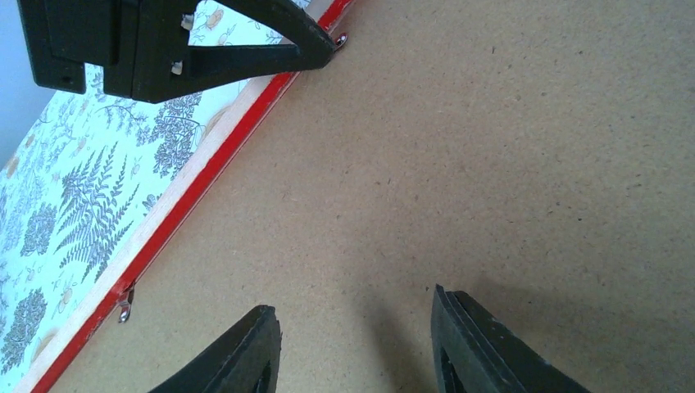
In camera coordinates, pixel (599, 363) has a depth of 0.080 m.
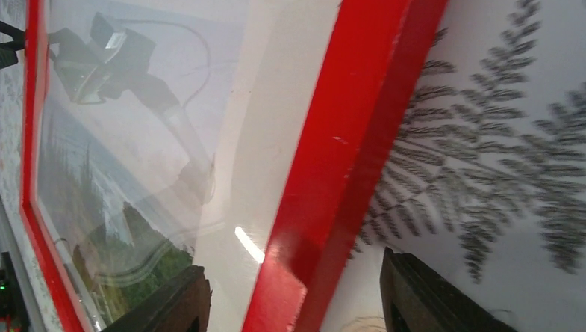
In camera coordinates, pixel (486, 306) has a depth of 0.083 m.
